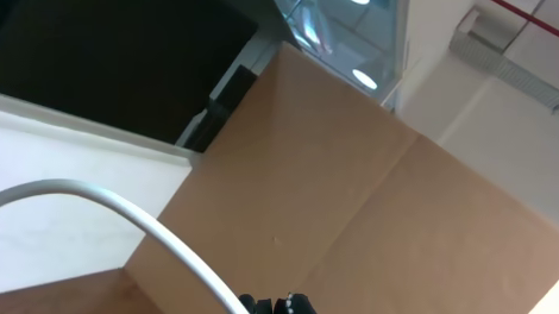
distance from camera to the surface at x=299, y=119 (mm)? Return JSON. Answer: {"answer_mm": 963}
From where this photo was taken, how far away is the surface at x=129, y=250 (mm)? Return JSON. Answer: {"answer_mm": 1041}
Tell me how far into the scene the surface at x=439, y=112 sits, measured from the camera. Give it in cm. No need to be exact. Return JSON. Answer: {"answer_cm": 320}
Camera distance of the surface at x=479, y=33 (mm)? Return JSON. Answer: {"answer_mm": 2936}
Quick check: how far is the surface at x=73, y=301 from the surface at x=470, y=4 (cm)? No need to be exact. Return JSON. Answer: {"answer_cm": 319}
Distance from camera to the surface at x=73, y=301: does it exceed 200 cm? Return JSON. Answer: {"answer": false}
